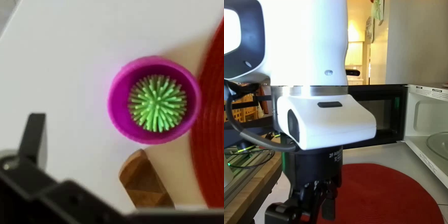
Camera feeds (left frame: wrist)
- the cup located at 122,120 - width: 2 inches.
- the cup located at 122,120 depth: 10 inches.
